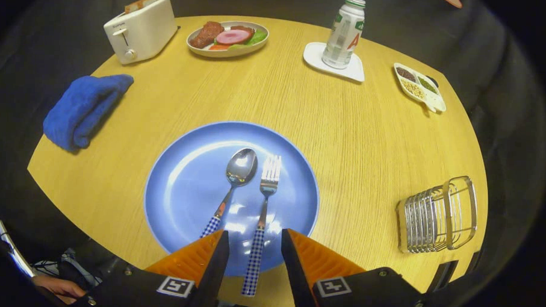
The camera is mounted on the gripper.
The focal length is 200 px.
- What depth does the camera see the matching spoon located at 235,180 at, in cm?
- 23.2 cm.
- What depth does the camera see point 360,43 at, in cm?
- 48.2 cm.
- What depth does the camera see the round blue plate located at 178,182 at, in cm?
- 22.6 cm.
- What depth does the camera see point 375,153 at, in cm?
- 28.4 cm.
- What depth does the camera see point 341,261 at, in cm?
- 9.4 cm.
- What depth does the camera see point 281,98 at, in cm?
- 32.3 cm.
